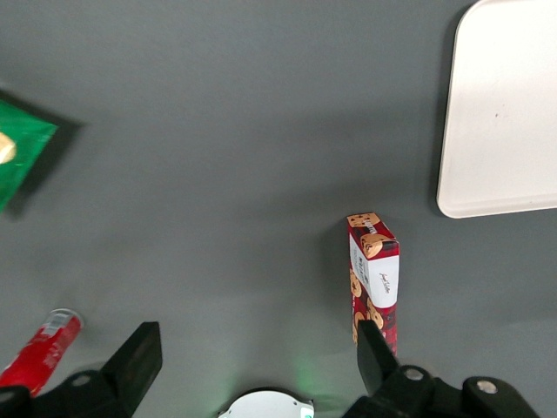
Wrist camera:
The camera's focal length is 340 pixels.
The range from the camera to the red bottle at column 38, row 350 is 43.7 cm.
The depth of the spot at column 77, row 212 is 44.9 cm.
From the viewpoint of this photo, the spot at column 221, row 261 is 50.1 cm away.
